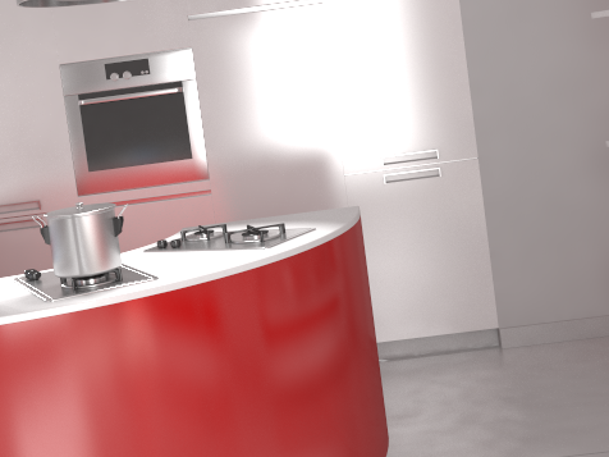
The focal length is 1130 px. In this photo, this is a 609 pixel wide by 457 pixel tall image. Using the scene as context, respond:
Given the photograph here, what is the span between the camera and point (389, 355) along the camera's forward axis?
5.25 m

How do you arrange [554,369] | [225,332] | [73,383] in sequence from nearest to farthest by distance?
[73,383] → [225,332] → [554,369]

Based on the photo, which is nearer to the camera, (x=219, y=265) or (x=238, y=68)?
(x=219, y=265)

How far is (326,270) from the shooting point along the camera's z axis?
132 inches

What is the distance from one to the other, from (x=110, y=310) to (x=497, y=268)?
2.69 metres

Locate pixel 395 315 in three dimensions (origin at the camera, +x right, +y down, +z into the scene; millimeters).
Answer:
(408, 387, 5177)

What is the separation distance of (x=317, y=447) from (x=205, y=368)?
1.61ft

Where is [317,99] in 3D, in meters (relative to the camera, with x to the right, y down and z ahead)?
(0.06, -0.57, 5.03)

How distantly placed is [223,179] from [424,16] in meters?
1.15

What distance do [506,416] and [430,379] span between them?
24.1 inches

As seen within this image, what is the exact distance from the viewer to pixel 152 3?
16.3 ft

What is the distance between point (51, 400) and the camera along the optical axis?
279 cm

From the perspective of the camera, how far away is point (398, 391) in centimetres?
475

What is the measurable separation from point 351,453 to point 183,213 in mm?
1941

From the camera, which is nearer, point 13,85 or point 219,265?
point 219,265

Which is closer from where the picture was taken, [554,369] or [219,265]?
[219,265]

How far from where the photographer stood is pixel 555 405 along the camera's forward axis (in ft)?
14.3

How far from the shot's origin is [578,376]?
4654mm

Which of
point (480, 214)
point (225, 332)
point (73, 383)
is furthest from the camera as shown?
point (480, 214)

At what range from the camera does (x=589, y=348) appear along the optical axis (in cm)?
503

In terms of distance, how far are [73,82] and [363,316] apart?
2.06 metres

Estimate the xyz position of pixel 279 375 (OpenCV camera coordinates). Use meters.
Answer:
(-0.07, 0.40, 3.14)

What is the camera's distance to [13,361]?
275 cm
